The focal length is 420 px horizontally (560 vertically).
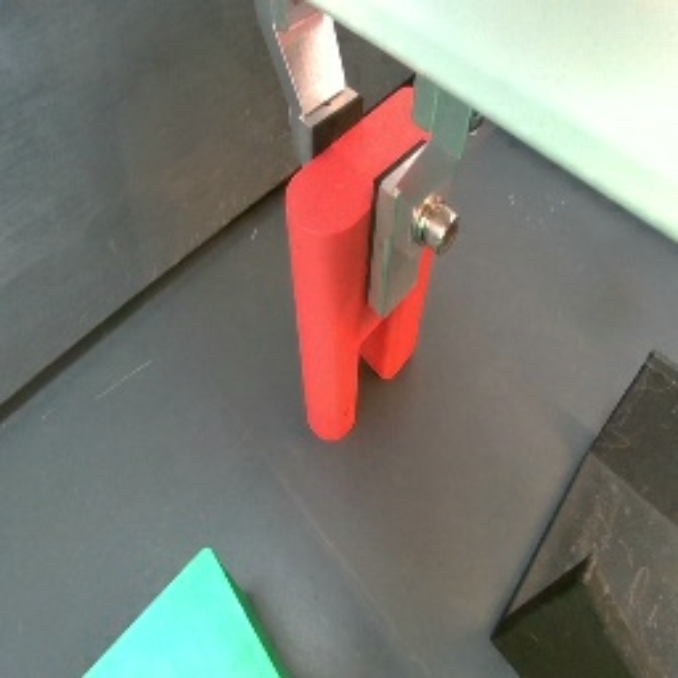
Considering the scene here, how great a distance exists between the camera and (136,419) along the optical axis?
8.04 inches

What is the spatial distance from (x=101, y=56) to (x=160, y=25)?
0.114 feet

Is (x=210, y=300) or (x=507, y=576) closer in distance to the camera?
(x=507, y=576)

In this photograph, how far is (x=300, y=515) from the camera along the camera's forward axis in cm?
18.1

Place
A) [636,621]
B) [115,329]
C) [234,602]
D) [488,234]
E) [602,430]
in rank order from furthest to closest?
[488,234]
[115,329]
[602,430]
[636,621]
[234,602]

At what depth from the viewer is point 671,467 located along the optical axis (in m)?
0.166

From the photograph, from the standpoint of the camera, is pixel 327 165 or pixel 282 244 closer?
pixel 327 165

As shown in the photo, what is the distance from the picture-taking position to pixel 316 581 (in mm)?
169

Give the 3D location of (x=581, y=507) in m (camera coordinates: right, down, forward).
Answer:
(0.104, 0.052, 0.171)

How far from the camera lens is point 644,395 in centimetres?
16.9

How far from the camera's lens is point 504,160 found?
0.285 m

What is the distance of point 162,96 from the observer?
23.0cm

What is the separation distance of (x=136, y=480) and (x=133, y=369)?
48 mm

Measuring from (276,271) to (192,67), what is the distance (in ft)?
0.329

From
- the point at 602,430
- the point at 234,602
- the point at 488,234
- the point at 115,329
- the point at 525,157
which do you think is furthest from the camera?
the point at 525,157

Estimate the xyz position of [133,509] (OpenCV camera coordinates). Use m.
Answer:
(-0.088, 0.056, 0.184)

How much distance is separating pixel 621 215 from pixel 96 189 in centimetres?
30.7

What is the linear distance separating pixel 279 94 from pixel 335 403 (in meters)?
0.168

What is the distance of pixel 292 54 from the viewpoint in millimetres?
130

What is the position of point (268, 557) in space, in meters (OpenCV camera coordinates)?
(-0.026, 0.068, 0.173)

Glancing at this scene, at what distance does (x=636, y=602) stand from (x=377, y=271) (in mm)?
135

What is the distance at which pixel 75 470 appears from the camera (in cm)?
19.4
